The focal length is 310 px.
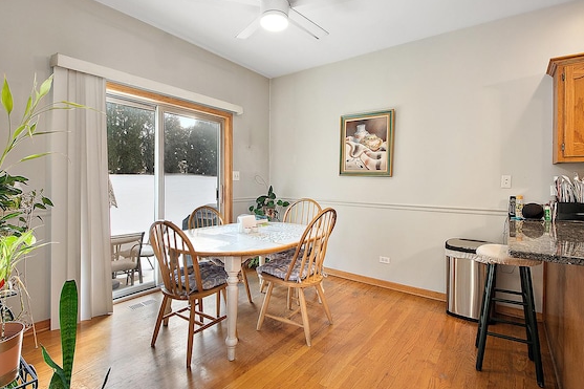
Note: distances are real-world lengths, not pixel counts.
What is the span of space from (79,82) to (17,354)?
2060 millimetres

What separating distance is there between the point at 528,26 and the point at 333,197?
8.02 ft

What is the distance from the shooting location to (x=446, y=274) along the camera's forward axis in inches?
119

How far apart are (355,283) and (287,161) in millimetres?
1822

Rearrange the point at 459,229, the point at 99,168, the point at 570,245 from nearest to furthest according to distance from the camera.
the point at 570,245
the point at 99,168
the point at 459,229

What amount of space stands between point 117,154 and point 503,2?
3635mm

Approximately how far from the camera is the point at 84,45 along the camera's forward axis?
8.01ft

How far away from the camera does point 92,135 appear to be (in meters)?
2.48

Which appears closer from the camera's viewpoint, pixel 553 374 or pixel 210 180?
pixel 553 374

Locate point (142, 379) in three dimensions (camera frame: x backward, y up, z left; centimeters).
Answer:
(-182, -109, 89)

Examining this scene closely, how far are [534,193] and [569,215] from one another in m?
0.36

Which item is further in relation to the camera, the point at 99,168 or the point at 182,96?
the point at 182,96

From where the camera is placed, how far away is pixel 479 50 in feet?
9.53

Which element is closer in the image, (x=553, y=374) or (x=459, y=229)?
(x=553, y=374)

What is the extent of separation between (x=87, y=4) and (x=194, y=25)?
0.89m

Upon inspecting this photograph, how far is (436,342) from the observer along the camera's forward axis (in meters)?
2.34

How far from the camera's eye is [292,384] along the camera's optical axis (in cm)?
183

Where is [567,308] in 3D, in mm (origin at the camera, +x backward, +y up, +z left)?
(-1707, -603, -1458)

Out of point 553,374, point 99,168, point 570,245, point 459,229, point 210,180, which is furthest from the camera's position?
point 210,180

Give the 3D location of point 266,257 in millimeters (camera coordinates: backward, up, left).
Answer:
(-3065, -620, 257)

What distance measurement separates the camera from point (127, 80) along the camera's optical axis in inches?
105

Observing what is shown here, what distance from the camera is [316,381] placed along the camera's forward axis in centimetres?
187

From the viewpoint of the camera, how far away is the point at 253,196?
4.26 metres
